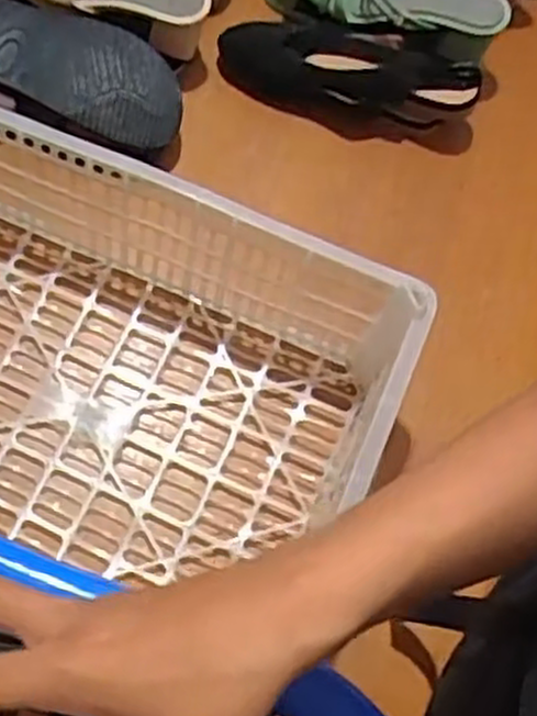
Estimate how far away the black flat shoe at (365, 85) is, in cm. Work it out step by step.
Edge pixels: (218, 57), (482, 79)
Actual size across the line of sight ~ 26.6 cm
Size in pixels = sqrt((482 - 218)**2 + (79 - 57)**2) = 265 px
Focal length ~ 850 px
Depth = focal length * actual size / size in pixels = 850 * 26.6 / 265 = 85.3 cm
